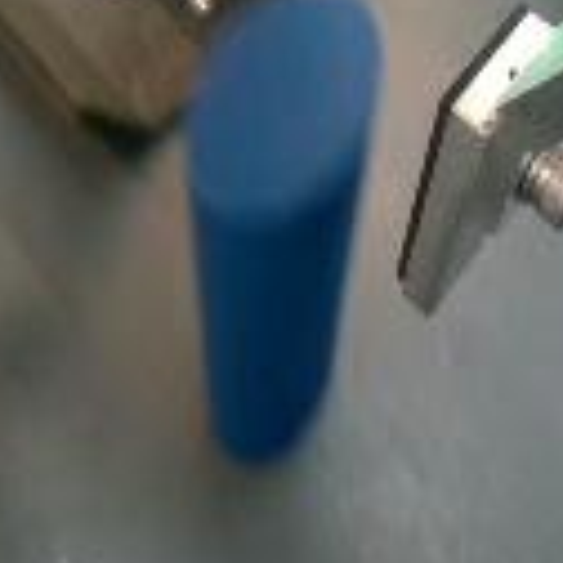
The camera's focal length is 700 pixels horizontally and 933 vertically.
<question>Give the depth of the surface at (319, 332) relative to the camera.</question>
<answer>0.177 m.</answer>
<question>Depth of the surface at (323, 422) from the viewer?</question>
<answer>0.222 m.</answer>
<question>The surface at (149, 6) and the surface at (319, 332): distance?</question>
<answer>0.153 m.</answer>
<question>What is the depth value of the surface at (64, 221)?</question>
<answer>0.247 m.</answer>
<question>What's the camera's distance to the surface at (109, 457)?</question>
<answer>0.215 m.</answer>
<question>Tell me the distance from the viewpoint to the surface at (149, 6).</question>
<answer>0.280 m.</answer>
<question>Determine whether the surface at (198, 20) is located at a distance greater than 0.1 m from the camera. Reply YES or NO.</question>
<answer>YES.</answer>
<question>How much distance separates the camera from the surface at (194, 73)?</question>
<answer>0.267 m.</answer>
